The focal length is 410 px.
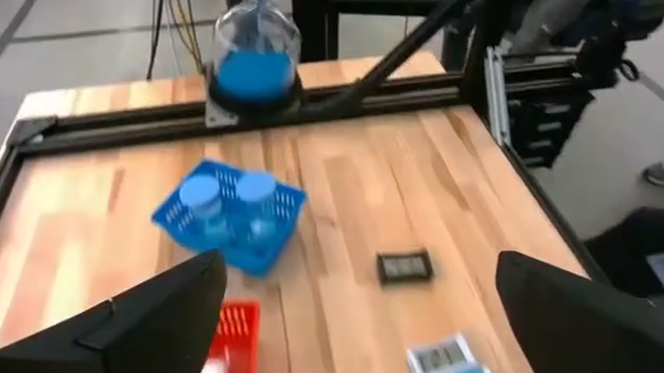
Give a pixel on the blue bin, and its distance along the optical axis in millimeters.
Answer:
(232,217), 588 millimeters

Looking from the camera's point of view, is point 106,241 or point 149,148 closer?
point 106,241

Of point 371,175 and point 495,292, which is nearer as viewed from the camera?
point 495,292

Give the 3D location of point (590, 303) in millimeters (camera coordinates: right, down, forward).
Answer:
(47, 21, 75)

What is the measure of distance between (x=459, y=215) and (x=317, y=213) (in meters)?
0.221

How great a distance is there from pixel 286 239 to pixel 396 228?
6.73 inches

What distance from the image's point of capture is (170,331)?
0.076 meters

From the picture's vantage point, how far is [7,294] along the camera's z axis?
54.6 cm

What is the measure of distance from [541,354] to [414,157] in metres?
0.680

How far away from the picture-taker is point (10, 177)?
0.710 meters

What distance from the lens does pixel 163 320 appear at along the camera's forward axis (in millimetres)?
73

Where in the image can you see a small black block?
[404, 265]

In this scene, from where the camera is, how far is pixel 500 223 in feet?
2.080

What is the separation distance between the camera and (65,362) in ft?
0.167

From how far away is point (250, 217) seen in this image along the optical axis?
58.1cm

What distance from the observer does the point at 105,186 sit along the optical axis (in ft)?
2.318

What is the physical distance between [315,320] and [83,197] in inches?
18.06

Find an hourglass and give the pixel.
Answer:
[255,38]

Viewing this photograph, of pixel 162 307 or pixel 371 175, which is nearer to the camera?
pixel 162 307

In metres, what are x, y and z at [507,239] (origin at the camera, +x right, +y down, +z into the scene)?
(0.260, 0.079, 0.611)
